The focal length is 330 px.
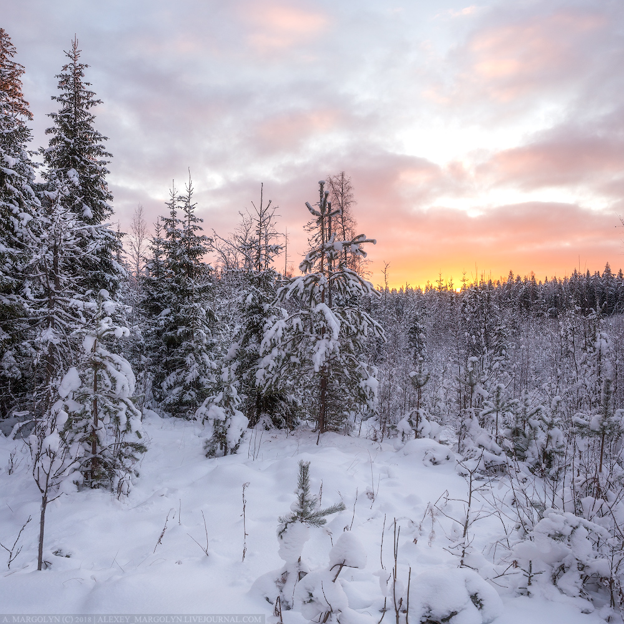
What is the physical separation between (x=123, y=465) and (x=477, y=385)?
7789 millimetres

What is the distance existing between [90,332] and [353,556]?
5211 millimetres

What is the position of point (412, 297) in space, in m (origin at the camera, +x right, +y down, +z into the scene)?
(13.94, -2.03, 46.28)

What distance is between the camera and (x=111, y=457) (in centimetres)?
551

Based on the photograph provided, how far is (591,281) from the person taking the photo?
6762cm

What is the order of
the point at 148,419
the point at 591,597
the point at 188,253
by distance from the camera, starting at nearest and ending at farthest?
the point at 591,597 < the point at 148,419 < the point at 188,253

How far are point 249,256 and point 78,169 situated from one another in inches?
252

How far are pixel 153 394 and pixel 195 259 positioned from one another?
6.08 meters

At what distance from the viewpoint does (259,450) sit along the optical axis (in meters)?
7.39

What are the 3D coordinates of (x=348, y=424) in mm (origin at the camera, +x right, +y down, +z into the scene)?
(970, 2975, 8891)

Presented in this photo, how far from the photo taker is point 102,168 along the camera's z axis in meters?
11.2

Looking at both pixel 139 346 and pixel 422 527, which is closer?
pixel 422 527

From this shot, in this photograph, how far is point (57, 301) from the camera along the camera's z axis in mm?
7824

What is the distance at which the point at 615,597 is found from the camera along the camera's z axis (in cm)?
264

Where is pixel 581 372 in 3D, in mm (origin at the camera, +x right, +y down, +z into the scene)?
(7182, 1602, 8906)

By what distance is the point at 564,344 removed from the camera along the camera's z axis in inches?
465

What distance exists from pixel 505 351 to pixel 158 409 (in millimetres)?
18195

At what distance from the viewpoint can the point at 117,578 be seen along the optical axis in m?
2.56

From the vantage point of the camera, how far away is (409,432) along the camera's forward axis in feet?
25.7

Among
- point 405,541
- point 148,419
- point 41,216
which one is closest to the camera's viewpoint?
point 405,541

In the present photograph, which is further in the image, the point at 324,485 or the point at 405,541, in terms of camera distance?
the point at 324,485

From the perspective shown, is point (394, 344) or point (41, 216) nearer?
point (41, 216)

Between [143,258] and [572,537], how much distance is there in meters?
28.5
